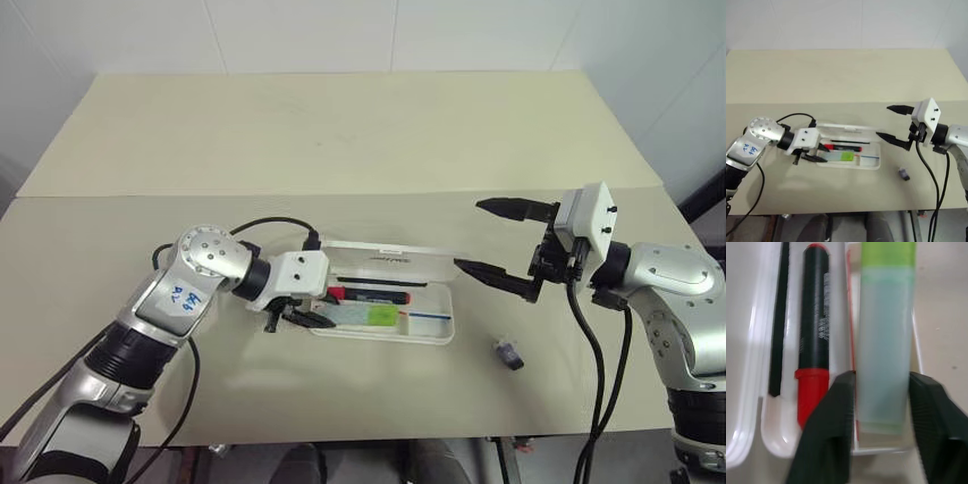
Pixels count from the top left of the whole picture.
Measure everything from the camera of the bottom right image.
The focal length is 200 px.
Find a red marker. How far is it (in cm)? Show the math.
Location: (813, 327)
Endpoints: (800, 335), (829, 336)
Span in pixels = sqrt((829 - 800)^2 + (336 - 335)^2) = 29 px
Real span: about 1.6 cm
Distance from the camera = focal length * real span / span in pixels = 200 * 1.6 / 29 = 11.0 cm
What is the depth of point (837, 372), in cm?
11.7
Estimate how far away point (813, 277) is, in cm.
12.4
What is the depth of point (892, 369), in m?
0.09
